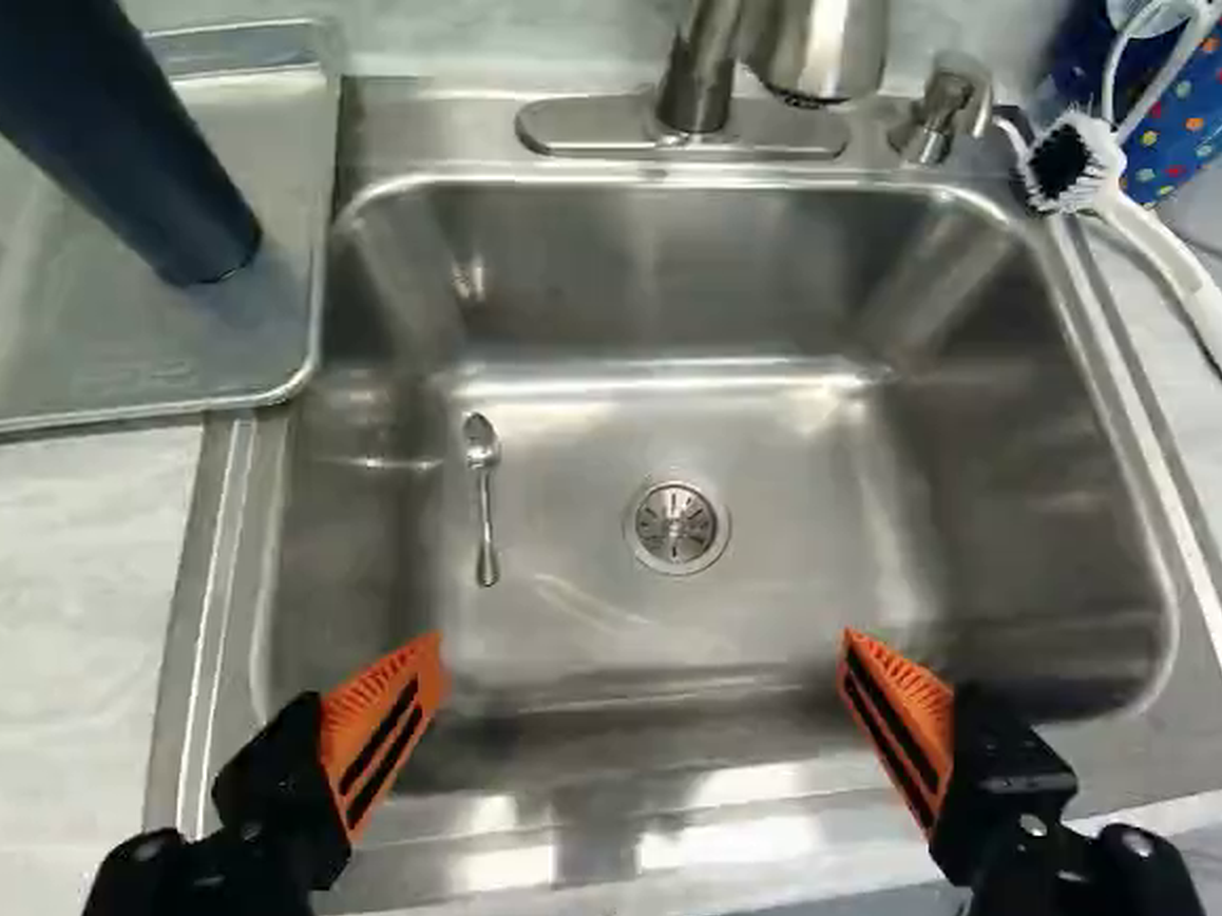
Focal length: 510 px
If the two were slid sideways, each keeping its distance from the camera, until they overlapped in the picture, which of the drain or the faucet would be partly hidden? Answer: The drain.
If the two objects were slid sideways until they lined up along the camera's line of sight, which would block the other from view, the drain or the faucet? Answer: The faucet.
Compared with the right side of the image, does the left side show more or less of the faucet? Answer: Less.
